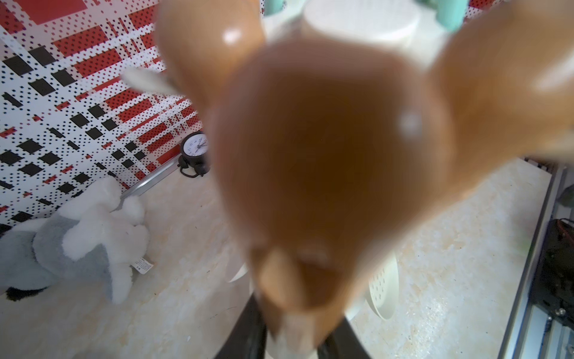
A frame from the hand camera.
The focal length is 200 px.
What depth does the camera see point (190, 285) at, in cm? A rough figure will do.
39 cm
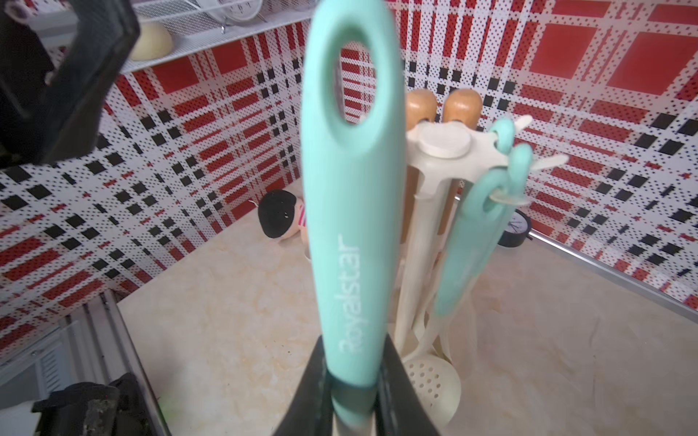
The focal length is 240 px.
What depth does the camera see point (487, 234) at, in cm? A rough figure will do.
13 cm
